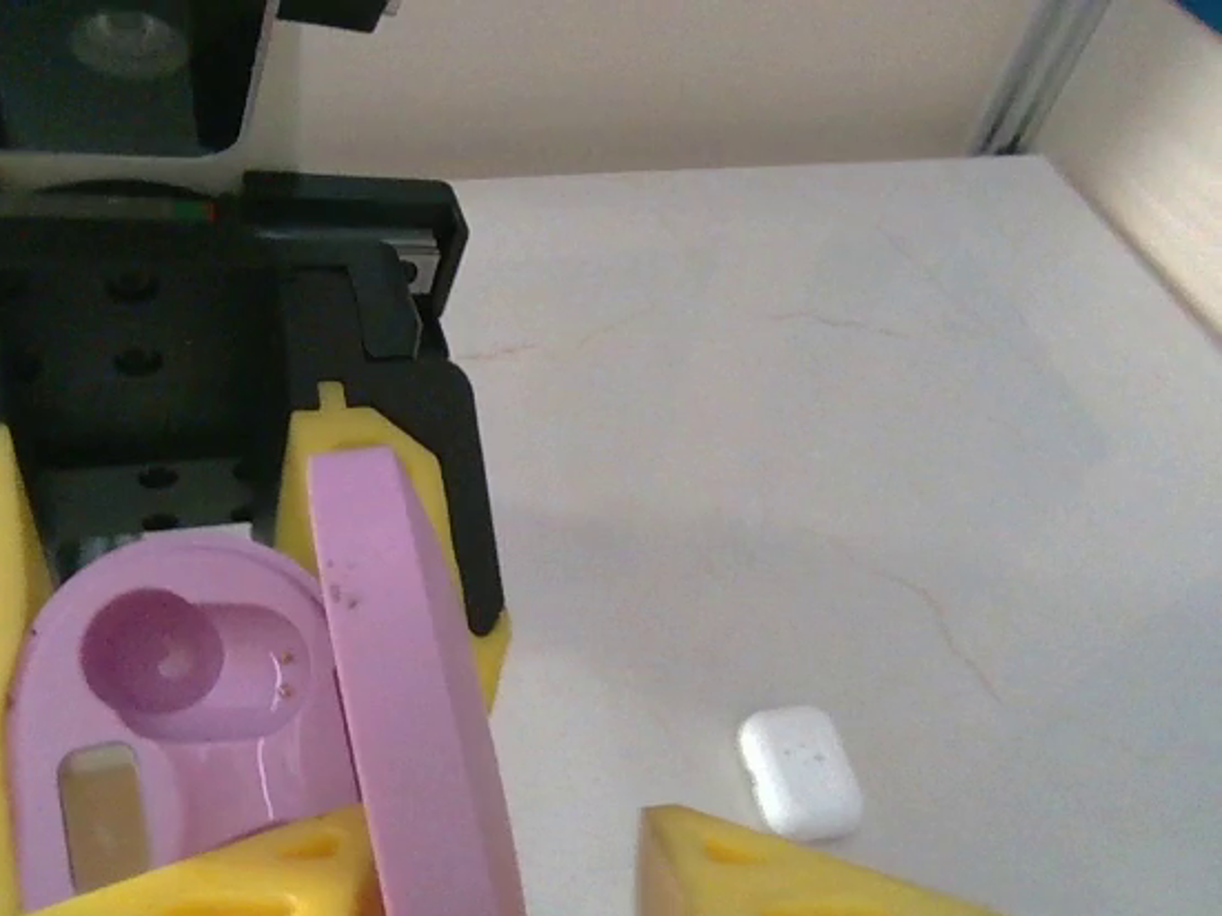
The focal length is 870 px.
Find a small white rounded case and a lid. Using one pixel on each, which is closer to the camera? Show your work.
Small white rounded case: pixel (797, 770), depth ~ 38.1 cm
Lid: pixel (429, 755), depth ~ 6.5 cm
Compare the depths: 6.5 < 38.1
Closer to the camera: lid
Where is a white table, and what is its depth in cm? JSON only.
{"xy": [868, 444], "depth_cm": 52.5}
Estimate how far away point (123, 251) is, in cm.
11.3
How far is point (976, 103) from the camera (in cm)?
75.1
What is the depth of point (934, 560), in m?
0.476
